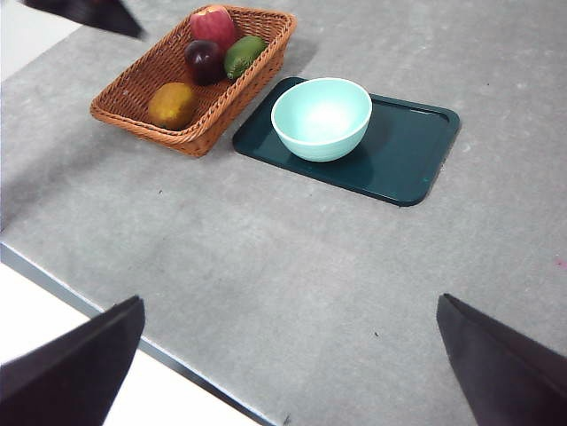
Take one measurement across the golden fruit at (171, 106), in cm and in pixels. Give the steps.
Actual size ≈ 6.2 cm
Edges: (148, 106), (195, 106)
Size in the image = 195 - 148 = 47 px
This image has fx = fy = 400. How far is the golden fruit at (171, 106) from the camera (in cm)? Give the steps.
Distance = focal length × actual size / size in the image = 400 × 6.2 / 47 = 52.8 cm
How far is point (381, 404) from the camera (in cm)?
33.1
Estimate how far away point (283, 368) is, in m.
0.36
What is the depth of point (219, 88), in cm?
61.2
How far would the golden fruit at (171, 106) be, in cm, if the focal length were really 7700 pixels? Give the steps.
Distance = focal length × actual size / size in the image = 7700 × 6.2 / 47 = 1015.7 cm
